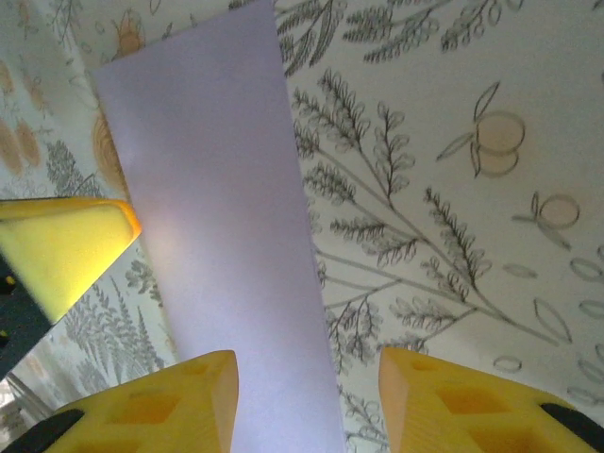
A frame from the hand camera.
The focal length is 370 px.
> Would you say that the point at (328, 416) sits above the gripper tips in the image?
No
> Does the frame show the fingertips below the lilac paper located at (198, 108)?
Yes
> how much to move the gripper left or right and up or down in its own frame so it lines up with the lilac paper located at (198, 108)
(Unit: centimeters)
Left 3.8 cm, up 5.5 cm
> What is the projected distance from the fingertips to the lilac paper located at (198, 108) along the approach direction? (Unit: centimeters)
6.6 cm
